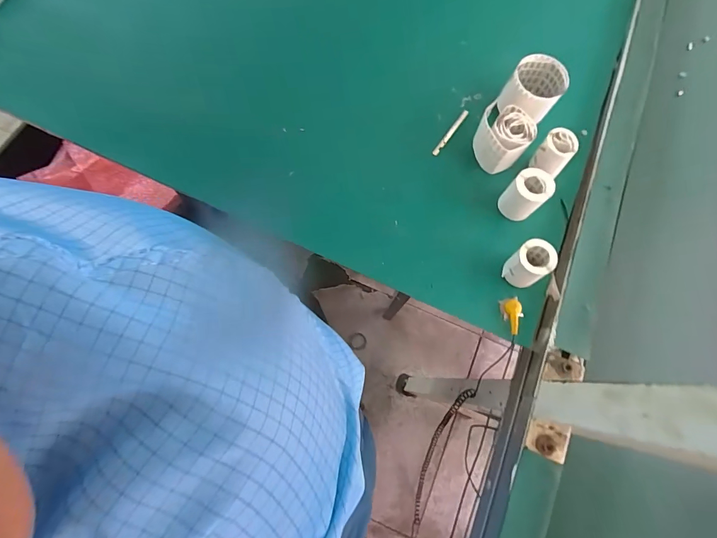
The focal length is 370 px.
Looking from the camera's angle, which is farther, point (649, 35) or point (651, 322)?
point (649, 35)

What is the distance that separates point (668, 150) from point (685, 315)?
0.724ft

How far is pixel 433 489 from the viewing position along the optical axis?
1014mm

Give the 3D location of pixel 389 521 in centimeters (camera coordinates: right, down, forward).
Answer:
(8.4, 67.8, 98.1)

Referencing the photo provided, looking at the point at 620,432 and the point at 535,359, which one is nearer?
the point at 620,432

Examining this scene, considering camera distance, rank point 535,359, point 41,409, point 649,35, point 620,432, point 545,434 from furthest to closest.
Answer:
point 649,35 → point 535,359 → point 545,434 → point 620,432 → point 41,409

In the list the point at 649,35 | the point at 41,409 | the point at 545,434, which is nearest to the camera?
the point at 41,409

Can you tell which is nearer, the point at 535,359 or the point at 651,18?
the point at 535,359

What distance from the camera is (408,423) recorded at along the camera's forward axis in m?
1.06

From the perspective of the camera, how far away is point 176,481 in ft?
0.32

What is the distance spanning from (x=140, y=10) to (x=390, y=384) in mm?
1035

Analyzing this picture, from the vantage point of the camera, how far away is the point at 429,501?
3.301 feet

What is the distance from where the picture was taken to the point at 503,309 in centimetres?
41.9

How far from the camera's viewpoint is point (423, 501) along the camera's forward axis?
3.310 feet

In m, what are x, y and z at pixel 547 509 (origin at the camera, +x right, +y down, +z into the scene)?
(0.182, 0.232, 0.352)

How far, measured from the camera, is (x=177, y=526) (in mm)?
97

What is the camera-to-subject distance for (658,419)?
0.754 feet

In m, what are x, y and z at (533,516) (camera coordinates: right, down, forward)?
(0.169, 0.239, 0.353)

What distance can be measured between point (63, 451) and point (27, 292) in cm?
4.8

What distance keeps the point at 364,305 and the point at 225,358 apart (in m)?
1.05

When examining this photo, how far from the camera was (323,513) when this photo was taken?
0.13 metres

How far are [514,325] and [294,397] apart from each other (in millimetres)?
340

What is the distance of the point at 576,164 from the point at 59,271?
1.771 ft
